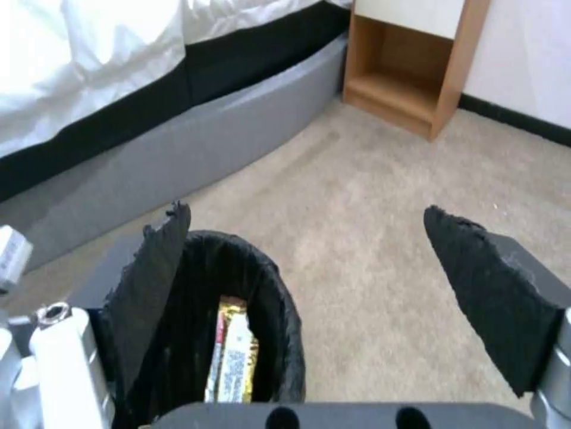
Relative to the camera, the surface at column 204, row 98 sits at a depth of 81.0 cm.
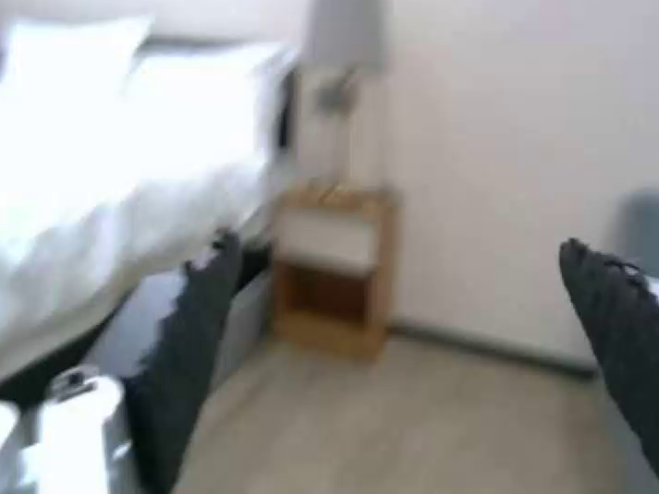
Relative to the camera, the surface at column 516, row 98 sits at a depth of 166.0 cm.
